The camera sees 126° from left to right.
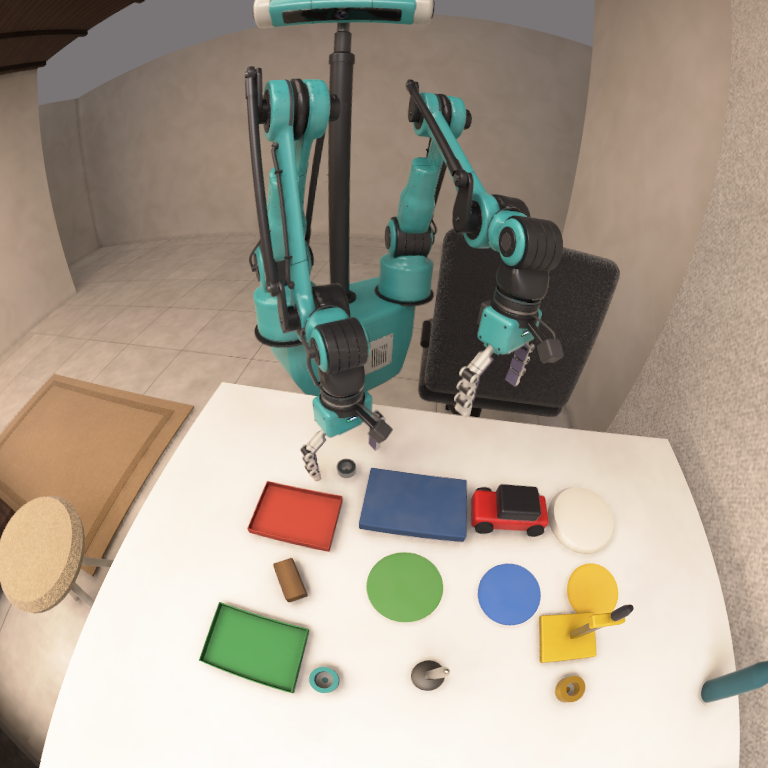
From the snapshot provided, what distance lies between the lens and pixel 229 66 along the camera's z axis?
9.189ft

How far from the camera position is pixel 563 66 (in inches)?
94.09

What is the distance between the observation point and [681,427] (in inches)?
29.29

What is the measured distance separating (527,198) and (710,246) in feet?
11.792

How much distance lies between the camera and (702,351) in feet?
2.222

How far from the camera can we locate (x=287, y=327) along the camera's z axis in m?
0.494

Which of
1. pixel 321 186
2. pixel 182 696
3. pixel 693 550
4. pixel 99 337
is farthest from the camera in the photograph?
pixel 321 186

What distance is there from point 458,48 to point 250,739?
487.1 cm

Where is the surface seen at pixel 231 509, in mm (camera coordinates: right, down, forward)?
(-275, 226, 559)

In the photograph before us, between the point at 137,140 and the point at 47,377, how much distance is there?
4077 millimetres

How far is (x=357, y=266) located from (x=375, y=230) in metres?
1.071

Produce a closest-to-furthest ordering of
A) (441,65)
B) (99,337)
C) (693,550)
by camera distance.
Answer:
1. (693,550)
2. (99,337)
3. (441,65)

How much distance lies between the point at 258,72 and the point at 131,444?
1861 mm

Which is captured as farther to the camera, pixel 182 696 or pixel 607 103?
pixel 607 103

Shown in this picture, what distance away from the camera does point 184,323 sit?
2506mm

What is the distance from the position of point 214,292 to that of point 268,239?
297.0 cm

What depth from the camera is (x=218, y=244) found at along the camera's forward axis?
4.112m

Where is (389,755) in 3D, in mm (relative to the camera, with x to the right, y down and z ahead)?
(7, 488, 270)

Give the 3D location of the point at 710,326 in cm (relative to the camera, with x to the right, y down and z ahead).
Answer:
(88.8, -15.6, 64.3)

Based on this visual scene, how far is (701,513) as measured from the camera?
58.8 centimetres

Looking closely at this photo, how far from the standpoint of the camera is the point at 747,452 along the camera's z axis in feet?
1.553

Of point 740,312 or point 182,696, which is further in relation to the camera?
point 740,312

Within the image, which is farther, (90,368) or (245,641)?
(90,368)
